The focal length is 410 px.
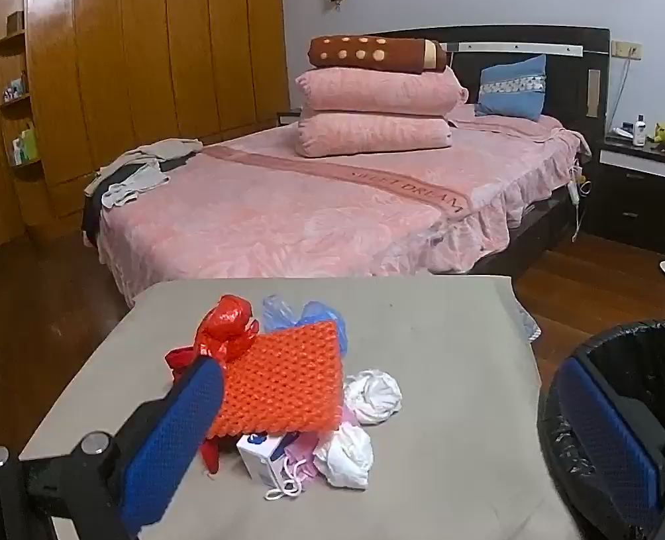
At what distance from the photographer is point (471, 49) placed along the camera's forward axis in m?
2.077

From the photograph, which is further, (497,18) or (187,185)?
(497,18)

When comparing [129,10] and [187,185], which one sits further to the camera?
[129,10]

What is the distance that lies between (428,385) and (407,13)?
8.944 feet

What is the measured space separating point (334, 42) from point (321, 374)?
1.420 metres

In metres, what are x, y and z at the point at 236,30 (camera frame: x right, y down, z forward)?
(-0.900, -2.037, 3.029)

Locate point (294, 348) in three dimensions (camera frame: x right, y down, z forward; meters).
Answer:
(-0.032, 0.065, 0.335)

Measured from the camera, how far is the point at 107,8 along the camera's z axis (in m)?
2.231

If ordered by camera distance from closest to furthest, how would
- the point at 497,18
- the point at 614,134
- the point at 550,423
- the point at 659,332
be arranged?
the point at 550,423 < the point at 659,332 < the point at 614,134 < the point at 497,18

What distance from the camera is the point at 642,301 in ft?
3.873

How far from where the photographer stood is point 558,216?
1.507 m

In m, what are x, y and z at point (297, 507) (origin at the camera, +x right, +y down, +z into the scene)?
(-0.036, 0.198, 0.299)

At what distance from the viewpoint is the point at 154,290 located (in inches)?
25.98

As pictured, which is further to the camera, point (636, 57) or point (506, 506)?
point (636, 57)

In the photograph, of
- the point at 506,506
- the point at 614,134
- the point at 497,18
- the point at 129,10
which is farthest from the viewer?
the point at 129,10

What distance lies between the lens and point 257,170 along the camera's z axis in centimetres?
147.8

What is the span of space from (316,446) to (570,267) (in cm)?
151.9

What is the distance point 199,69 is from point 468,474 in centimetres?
345.0

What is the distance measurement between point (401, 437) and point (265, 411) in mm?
132

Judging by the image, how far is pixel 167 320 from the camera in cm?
57.2

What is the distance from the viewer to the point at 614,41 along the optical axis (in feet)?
4.814

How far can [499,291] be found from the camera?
54.5 centimetres

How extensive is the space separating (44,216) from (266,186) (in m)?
2.351
